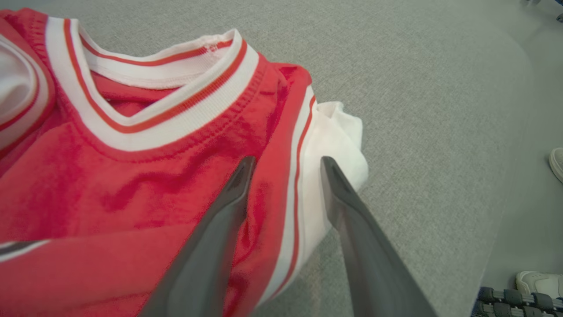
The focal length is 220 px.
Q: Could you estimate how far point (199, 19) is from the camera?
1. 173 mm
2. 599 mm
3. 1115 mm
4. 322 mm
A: 1
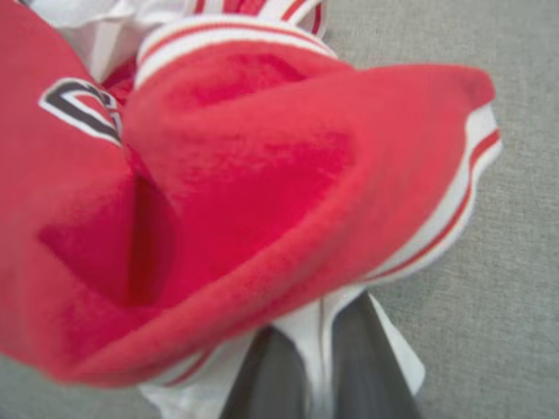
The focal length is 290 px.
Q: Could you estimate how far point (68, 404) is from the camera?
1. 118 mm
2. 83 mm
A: 1
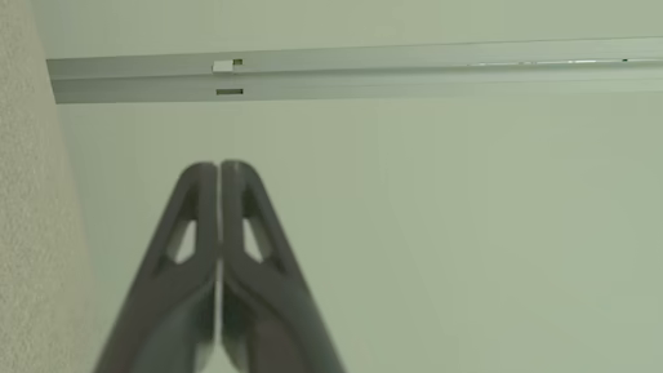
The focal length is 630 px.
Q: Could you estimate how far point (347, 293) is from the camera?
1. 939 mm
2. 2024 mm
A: 1
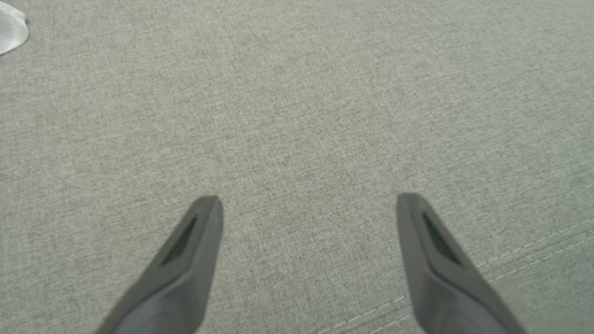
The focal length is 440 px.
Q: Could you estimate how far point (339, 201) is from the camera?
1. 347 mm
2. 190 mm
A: 2
